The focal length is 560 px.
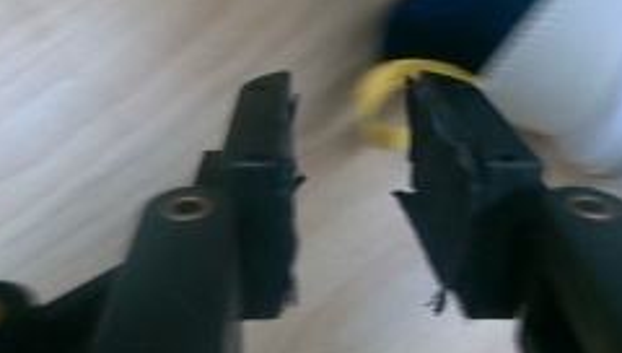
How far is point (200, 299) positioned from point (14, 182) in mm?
156

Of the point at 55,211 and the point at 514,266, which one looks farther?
the point at 55,211

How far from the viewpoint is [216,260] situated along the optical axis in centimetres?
6.8

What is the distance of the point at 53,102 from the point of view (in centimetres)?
19.5

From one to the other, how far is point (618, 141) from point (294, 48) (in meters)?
0.110

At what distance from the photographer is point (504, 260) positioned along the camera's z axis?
0.280ft

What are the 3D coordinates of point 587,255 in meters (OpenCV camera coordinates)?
(0.033, 0.009, 0.067)

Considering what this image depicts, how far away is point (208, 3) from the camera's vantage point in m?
0.202

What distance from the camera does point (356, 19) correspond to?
0.205 metres

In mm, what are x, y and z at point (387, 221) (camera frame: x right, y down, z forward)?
(27, 15, 197)

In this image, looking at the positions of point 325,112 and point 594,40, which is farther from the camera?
point 325,112

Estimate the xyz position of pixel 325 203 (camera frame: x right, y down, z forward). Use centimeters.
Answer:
(0.5, 0.9, 19.6)

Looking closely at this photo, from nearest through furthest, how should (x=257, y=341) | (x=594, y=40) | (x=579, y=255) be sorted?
(x=579, y=255), (x=594, y=40), (x=257, y=341)

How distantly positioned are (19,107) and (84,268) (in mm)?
60

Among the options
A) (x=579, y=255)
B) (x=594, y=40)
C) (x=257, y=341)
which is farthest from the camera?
(x=257, y=341)

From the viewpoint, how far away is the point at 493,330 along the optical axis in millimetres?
195

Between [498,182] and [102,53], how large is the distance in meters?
0.161

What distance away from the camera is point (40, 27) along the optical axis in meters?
0.197

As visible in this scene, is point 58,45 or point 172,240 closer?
point 172,240

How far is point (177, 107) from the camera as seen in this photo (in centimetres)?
19.7

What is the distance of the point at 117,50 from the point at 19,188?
0.057 metres

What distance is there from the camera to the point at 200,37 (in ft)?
0.658
